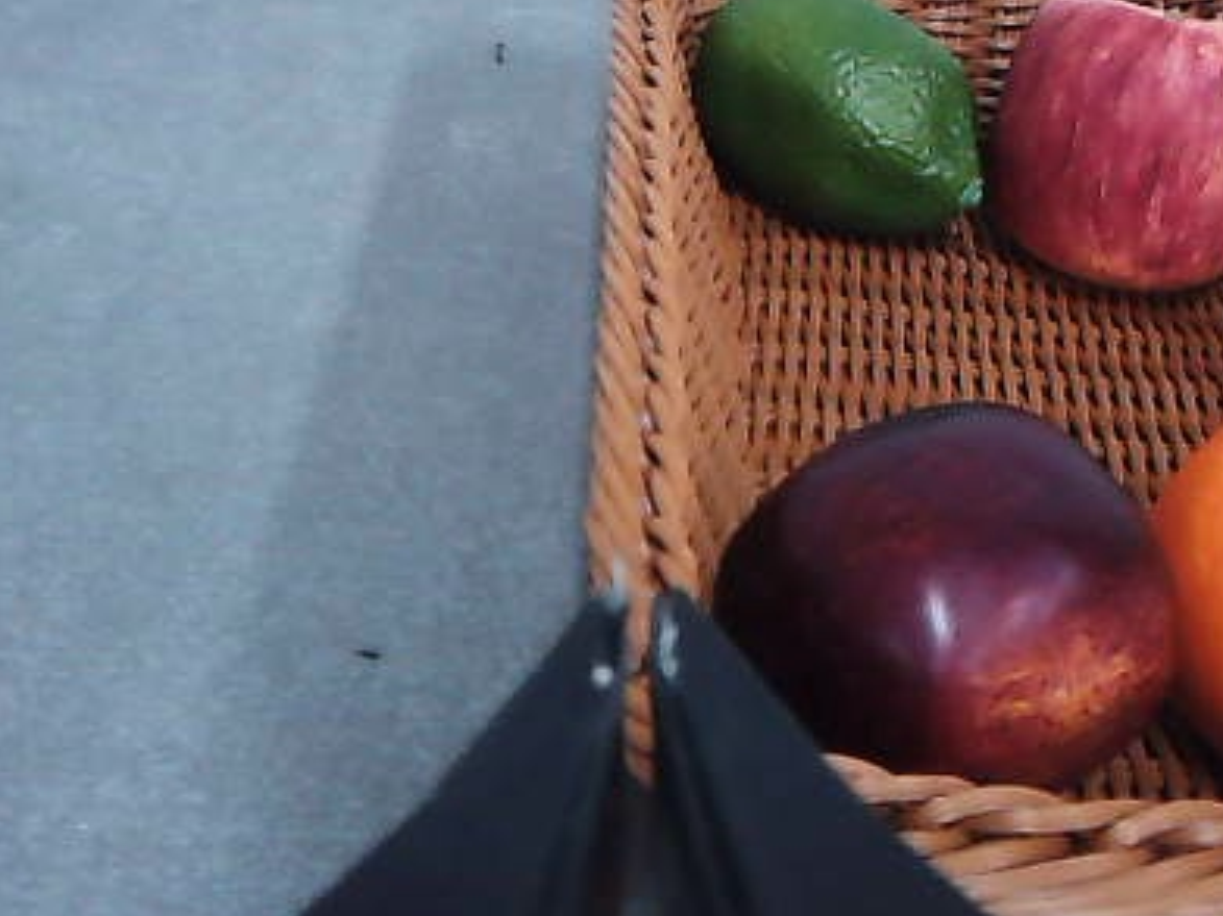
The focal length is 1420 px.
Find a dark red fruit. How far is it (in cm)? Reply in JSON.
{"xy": [958, 595], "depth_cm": 19.8}
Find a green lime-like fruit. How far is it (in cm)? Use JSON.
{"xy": [839, 107], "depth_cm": 34.5}
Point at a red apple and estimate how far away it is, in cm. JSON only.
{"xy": [1146, 139], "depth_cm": 32.8}
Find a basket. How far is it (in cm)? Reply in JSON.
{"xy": [661, 332], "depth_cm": 23.9}
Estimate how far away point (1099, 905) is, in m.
0.163
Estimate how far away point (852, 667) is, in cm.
20.0
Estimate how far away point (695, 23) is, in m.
0.384
